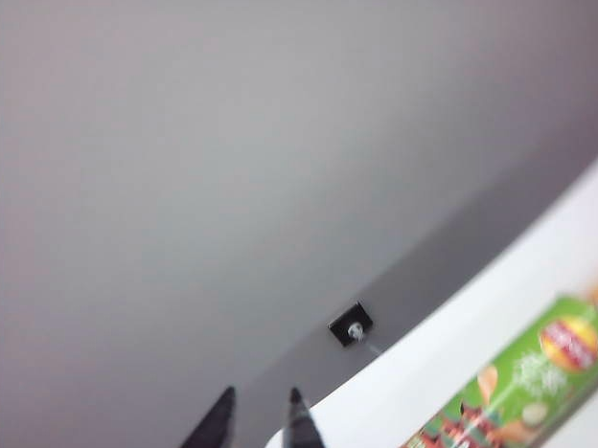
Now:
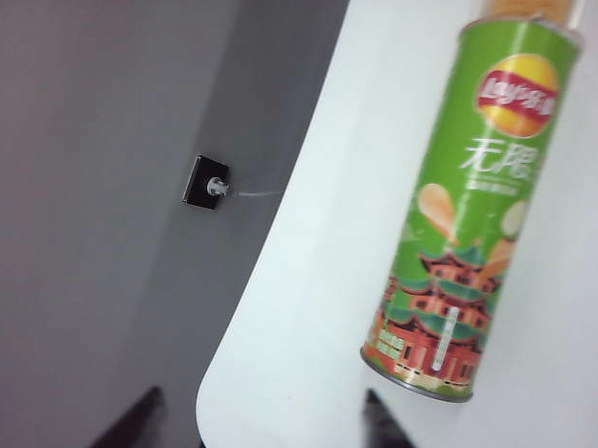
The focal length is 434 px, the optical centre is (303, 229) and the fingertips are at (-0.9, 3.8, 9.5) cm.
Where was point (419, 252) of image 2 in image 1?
[462, 399]
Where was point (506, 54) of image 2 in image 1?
[575, 316]
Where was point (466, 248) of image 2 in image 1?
[493, 410]
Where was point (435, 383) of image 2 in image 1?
out of view
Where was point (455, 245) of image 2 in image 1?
[487, 406]
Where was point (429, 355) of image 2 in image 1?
out of view
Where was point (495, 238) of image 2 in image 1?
[514, 416]
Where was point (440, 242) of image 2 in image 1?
[478, 399]
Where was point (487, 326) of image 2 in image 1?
out of view
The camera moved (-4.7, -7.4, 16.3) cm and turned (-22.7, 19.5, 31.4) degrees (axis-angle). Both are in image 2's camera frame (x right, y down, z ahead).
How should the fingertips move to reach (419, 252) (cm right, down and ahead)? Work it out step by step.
In image 1: (462, 399)
Lens distortion: small
Corrected for the turn = (462, 399) rotated by (22.7, -19.5, -31.4) degrees = (323, 163)
Shift in x = 323 − 419 = -96 px
Pixels from centre = 323 − 303 = 20 px
Depth = (focal length × move right − pixels from centre × move ahead) / shift = (434 × (-4.7) − 20 × 16.3) / (-96) = (-2039.8 − 326) / (-96) = -2365.8 / (-96) = 24.6 cm
Right of the camera = (x − centre x) × depth / focal length = (419 − 303) × 24.6 / 434 = 6.6 cm
Down from the camera = (y − centre y) × depth / focal length = (252 − 229) × 24.6 / 434 = 1.3 cm
Offset = (right, down, depth) − fingertips = (6.6, 1.3, 24.6) − (-0.9, 3.8, 9.5) = (7.5, -2.5, 15.1) cm
Between the fingers? no
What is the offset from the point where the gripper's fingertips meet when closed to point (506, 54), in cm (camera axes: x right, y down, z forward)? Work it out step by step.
In image 1: (575, 316)
Lens distortion: small
Corrected for the turn = (575, 316) rotated by (22.7, -19.5, -31.4) degrees = (374, 43)
Shift in x = 374 − 506 = -132 px
Pixels from centre = 374 − 303 = 71 px
Depth = (focal length × move right − pixels from centre × move ahead) / shift = (434 × (-4.7) − 71 × 16.3) / (-132) = (-2039.8 − 1157.3) / (-132) = -3197.1 / (-132) = 24.2 cm
Right of the camera = (x − centre x) × depth / focal length = (506 − 303) × 24.2 / 434 = 11.3 cm
Down from the camera = (y − centre y) × depth / focal length = (54 − 229) × 24.2 / 434 = -9.8 cm
Offset = (right, down, depth) − fingertips = (11.3, -9.8, 24.2) − (-0.9, 3.8, 9.5) = (12.2, -13.6, 14.7) cm
Between the fingers? no
